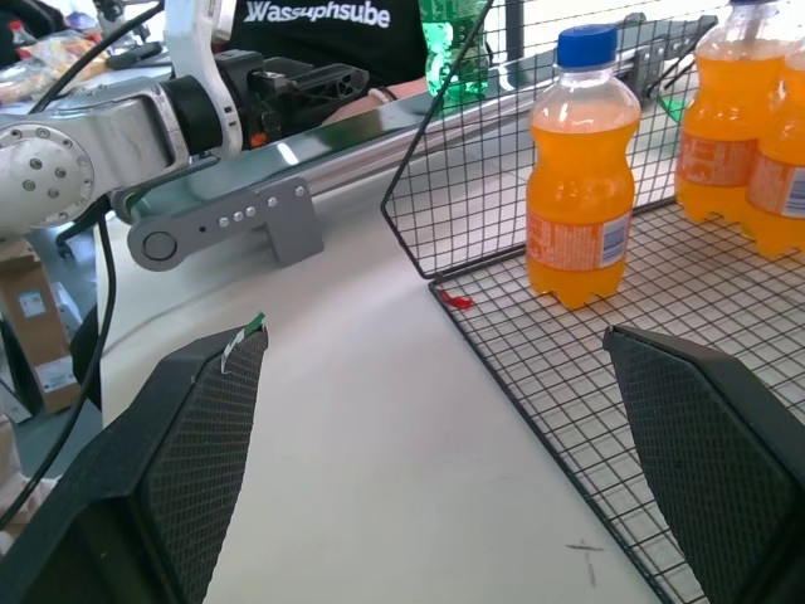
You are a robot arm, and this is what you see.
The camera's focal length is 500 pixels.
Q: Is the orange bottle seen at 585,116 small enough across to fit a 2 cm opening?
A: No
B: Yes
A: A
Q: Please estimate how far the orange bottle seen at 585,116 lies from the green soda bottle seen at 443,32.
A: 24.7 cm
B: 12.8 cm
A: A
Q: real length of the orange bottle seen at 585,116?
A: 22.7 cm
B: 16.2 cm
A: B
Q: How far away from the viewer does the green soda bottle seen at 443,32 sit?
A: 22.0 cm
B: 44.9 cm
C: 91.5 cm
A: B
